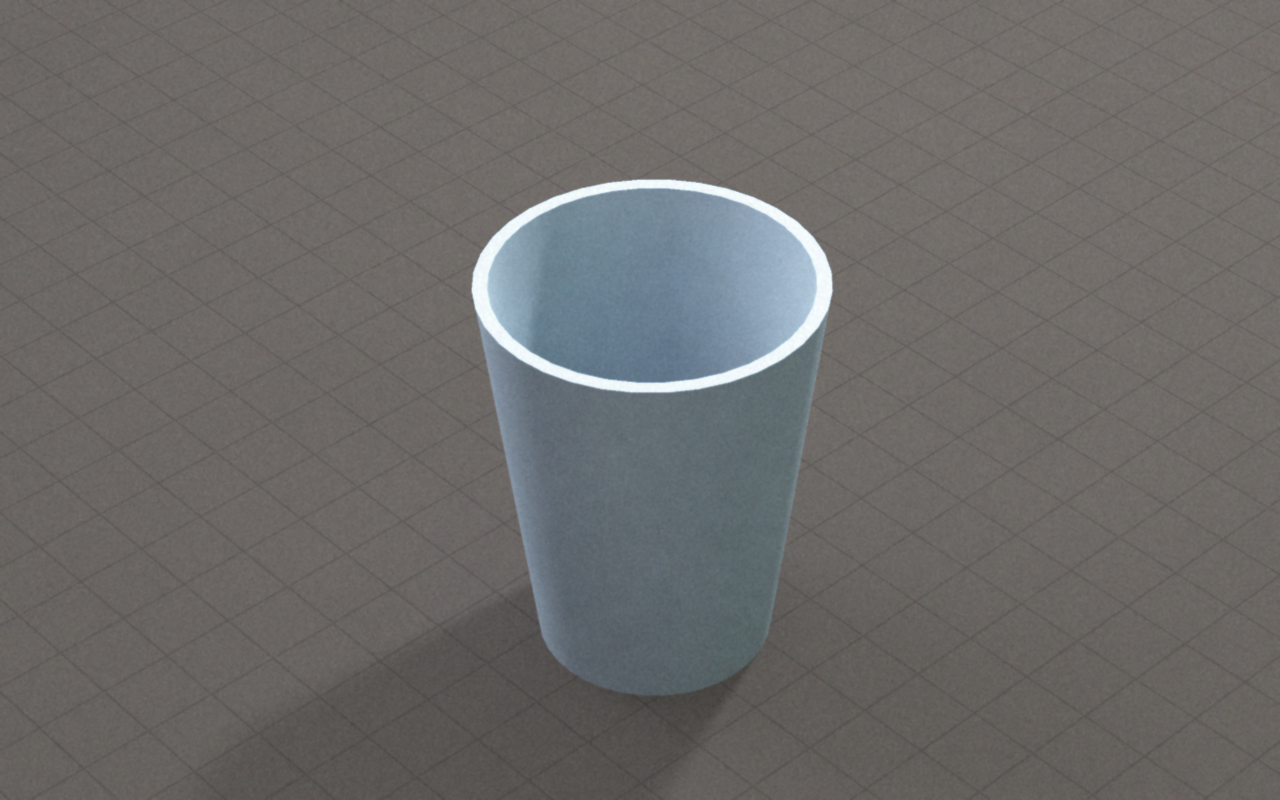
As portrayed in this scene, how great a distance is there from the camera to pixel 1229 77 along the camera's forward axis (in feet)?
2.82

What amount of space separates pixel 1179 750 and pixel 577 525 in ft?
0.45

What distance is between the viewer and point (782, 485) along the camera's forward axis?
2.104 ft

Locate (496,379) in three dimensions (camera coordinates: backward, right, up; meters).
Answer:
(-0.627, -0.029, 0.004)

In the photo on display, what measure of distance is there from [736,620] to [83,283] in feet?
0.73

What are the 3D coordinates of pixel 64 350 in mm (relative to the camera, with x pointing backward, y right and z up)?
(-766, -143, 12)

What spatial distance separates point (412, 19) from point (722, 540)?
29.8cm

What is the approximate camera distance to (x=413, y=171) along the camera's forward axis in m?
0.83

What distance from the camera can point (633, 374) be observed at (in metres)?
0.68

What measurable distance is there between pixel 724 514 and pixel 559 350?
61mm

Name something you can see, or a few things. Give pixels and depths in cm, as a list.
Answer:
- cup (653, 464): 61.6 cm

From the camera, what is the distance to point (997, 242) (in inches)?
31.43

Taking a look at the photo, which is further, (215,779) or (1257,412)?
(1257,412)

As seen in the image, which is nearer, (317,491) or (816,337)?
(816,337)

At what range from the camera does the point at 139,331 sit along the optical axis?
77.2cm

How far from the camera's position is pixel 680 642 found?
0.66 meters

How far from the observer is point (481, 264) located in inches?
25.02

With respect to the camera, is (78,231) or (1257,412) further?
(78,231)
